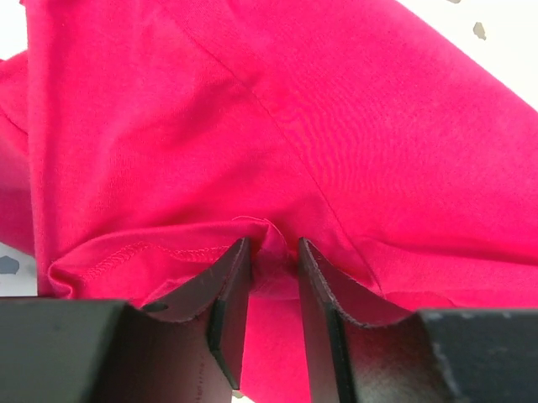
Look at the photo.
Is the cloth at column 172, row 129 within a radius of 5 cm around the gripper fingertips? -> No.
